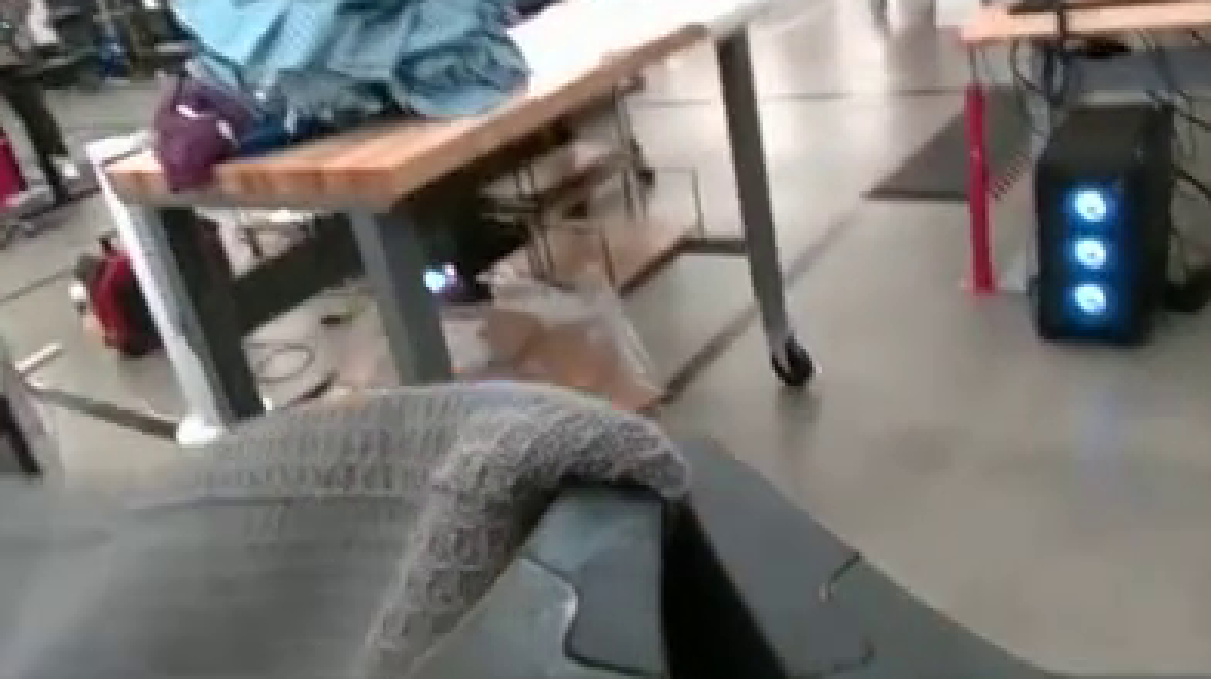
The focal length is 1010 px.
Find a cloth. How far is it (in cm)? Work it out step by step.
Pixel: (347, 16)
Edges: (184, 23), (511, 3)
Span in pixels = √((511 - 184)² + (23 - 3)²) = 328 px
Actual span ≈ 55.4 cm
Distance from the camera = focal length × actual span / span in pixels = 1010 × 55.4 / 328 = 170.6 cm
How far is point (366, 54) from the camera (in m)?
1.585
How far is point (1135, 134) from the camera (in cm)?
251.0
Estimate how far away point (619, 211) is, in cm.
289.3
